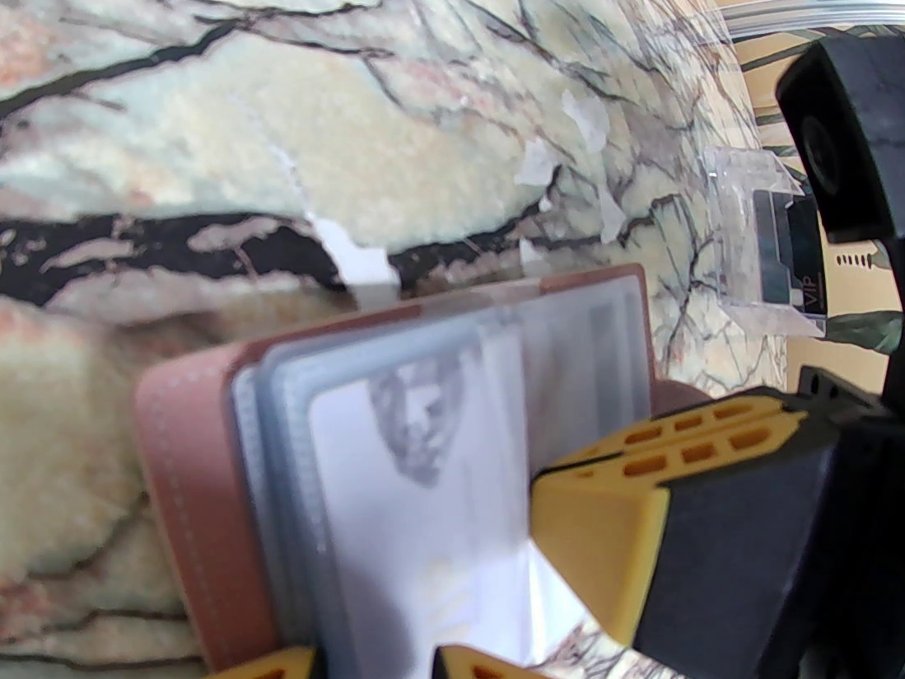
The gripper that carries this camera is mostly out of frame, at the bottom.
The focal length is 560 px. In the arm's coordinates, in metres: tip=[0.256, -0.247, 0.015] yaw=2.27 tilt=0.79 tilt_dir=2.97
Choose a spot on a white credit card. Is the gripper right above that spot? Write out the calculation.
White credit card: at (394, 499)
Spot straight below the gripper: (345, 646)
Error right in the image ≈ 0.010 m
Error up in the image ≈ 0.027 m
Image right, in the arm's axes = (cos(yaw), sin(yaw)) = (cos(2.27), sin(2.27)) = (-0.644, 0.765)
Image up, in the arm's axes = (-sin(yaw), cos(yaw)) = (-0.765, -0.644)
Move = error right × image right + error up × image up = 0.010 × (-0.644, 0.765) + 0.027 × (-0.765, -0.644) = (-0.027, -0.010) m
New position = tip + move = (0.256, -0.247) + (-0.027, -0.010) = (0.229, -0.257) m
Distance to move = √((-0.027)² + (-0.010)²) = 0.029 m
Lined up (within 0.02 m)? 0.029 ≥ 0.02, so no
